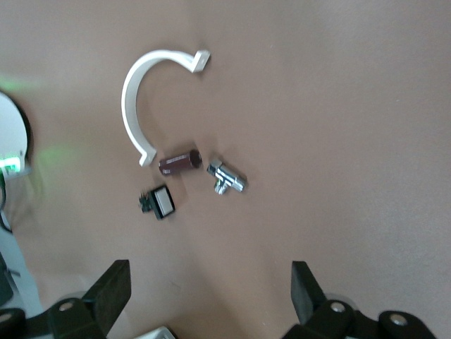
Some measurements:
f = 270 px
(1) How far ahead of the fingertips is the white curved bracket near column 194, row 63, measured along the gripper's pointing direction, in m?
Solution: Looks like 0.203 metres.
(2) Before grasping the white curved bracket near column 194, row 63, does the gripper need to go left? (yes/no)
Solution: yes
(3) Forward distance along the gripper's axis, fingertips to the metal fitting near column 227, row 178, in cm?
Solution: Something like 22.5 centimetres.
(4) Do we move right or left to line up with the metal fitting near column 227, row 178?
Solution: It's right for the metal fitting near column 227, row 178.
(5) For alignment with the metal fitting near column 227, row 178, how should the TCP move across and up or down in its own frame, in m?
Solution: The gripper should go 0.010 metres to the right and 0.035 metres up.
